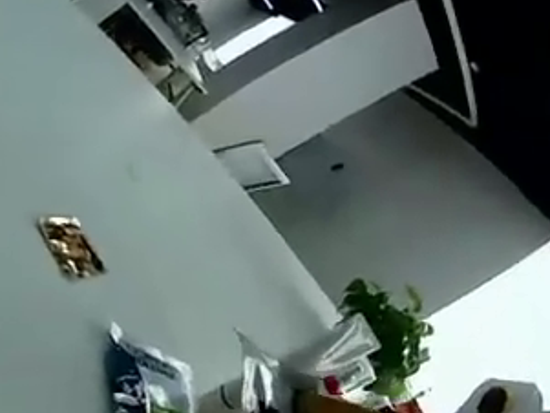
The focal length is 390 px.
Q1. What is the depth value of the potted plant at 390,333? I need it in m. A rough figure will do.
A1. Around 1.1 m

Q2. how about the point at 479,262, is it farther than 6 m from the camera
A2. Nope

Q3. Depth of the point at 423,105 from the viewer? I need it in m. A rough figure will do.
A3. Around 3.9 m

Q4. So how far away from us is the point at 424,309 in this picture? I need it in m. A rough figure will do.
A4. Around 2.6 m

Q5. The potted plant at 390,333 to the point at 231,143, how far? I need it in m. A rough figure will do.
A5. Around 2.4 m

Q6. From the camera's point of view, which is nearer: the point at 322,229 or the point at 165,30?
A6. The point at 165,30

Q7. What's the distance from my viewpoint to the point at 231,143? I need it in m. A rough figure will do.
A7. Around 3.1 m

